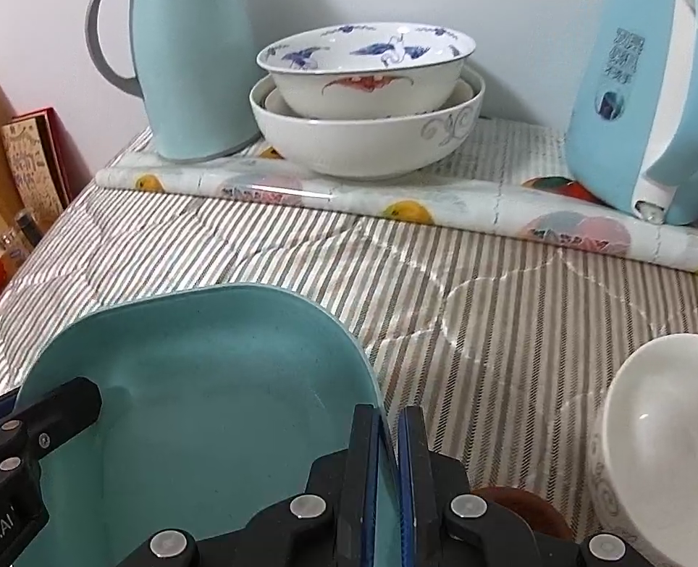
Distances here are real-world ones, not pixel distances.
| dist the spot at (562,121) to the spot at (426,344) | 313 millimeters |
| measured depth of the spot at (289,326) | 150 millimeters |
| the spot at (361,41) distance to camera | 397 millimeters |
